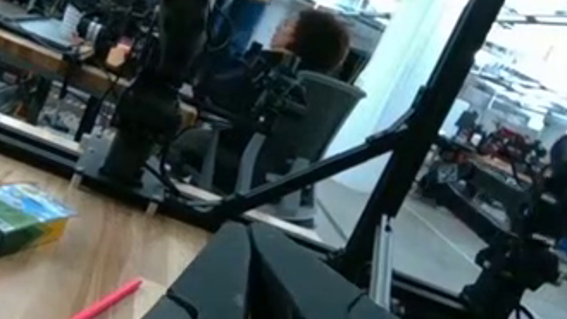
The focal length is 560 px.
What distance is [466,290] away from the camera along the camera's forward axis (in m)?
0.959

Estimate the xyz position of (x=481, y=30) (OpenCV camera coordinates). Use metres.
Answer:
(0.257, -0.170, 0.775)

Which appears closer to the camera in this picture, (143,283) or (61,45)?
(143,283)

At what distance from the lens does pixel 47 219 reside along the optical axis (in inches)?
20.80

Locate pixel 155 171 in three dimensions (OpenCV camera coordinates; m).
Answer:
(-0.182, 0.017, 0.775)

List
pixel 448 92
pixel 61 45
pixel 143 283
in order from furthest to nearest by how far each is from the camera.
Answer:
pixel 61 45, pixel 448 92, pixel 143 283

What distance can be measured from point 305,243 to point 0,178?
1.470ft

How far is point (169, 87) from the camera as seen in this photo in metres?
0.731

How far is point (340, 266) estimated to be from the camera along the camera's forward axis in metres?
0.841

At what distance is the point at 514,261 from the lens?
2.928 ft

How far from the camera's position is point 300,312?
71mm

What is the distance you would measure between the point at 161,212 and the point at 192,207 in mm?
44

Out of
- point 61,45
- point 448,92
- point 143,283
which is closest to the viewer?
point 143,283

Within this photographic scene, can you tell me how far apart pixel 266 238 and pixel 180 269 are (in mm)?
550

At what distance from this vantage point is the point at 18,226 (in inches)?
19.15

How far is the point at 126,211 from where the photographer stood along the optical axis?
2.335ft

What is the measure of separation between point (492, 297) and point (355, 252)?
23.6cm

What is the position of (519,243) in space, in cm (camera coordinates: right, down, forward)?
(34.8, 12.7, 89.1)

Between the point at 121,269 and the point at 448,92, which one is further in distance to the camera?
the point at 448,92

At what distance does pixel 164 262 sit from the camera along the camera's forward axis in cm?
62.3

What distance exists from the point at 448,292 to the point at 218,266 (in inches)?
36.41

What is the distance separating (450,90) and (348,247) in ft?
0.858

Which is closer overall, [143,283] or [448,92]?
[143,283]
